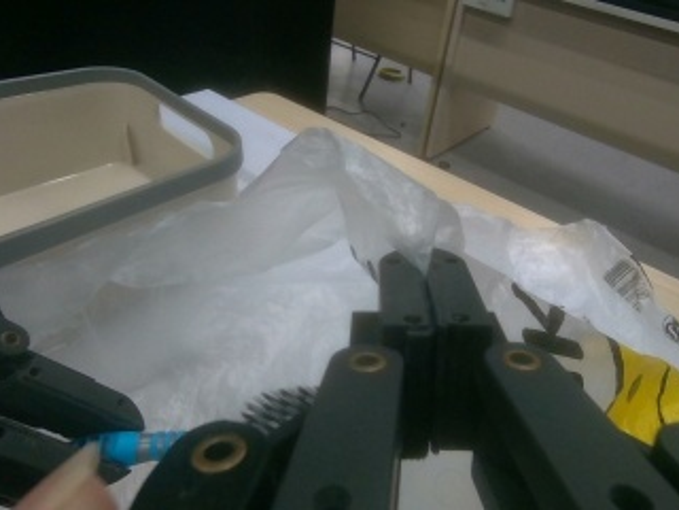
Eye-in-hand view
The spot at pixel column 94, row 113 from the spot at pixel column 96, row 330, distance?
A: 8.6 inches
B: 5.8 inches
A
How far is it from the spot at pixel column 463, row 345 over to the spot at pixel column 406, row 111?
A: 151.8 inches
B: 31.1 inches
C: 89.4 inches
D: 52.7 inches
C
What is the distance between the camera and the spot at pixel column 223, row 398?
A: 23.0 inches
B: 15.6 inches
C: 33.7 inches
D: 10.7 inches
D
the spot at pixel column 463, row 345 or the spot at pixel column 96, row 330 nearer to camera
A: the spot at pixel column 96, row 330
B: the spot at pixel column 463, row 345
B
The spot at pixel column 94, row 113 — depth?
A: 65.0 inches
B: 16.5 inches
C: 26.1 inches
D: 41.2 inches
B
please estimate depth for the spot at pixel column 406, row 111
A: 87.2 inches
B: 126.5 inches
C: 60.1 inches
D: 41.4 inches
A
